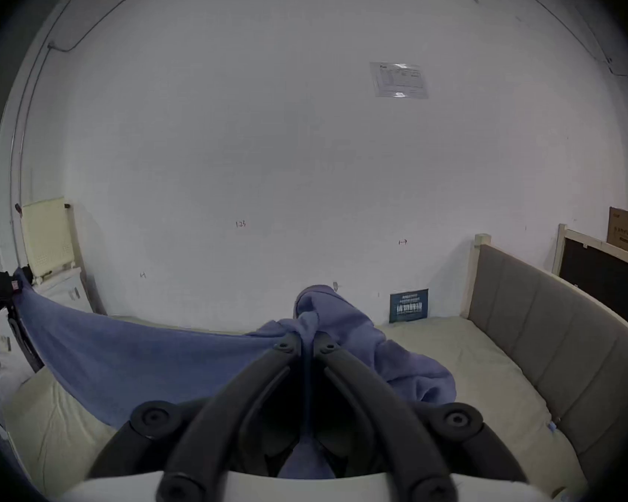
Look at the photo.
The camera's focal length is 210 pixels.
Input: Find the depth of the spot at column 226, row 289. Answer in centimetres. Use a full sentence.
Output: From where the picture was taken, the spot at column 226, row 289 is about 86.2 cm away.
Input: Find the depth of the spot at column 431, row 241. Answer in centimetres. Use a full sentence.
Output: From where the picture was taken, the spot at column 431, row 241 is about 78.2 cm away.
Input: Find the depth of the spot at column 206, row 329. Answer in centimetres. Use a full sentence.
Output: From where the picture was taken, the spot at column 206, row 329 is about 92.6 cm away.
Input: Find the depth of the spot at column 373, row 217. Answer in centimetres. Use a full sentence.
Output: From where the picture was taken, the spot at column 373, row 217 is about 76.9 cm away.
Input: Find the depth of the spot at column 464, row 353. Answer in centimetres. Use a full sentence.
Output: From where the picture was taken, the spot at column 464, row 353 is about 54.6 cm away.
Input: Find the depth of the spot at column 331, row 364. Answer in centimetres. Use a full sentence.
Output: From where the picture was taken, the spot at column 331, row 364 is about 7.8 cm away.
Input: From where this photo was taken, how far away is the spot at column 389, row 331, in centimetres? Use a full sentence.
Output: Along the camera's viewing axis, the spot at column 389, row 331 is 78.6 cm out.
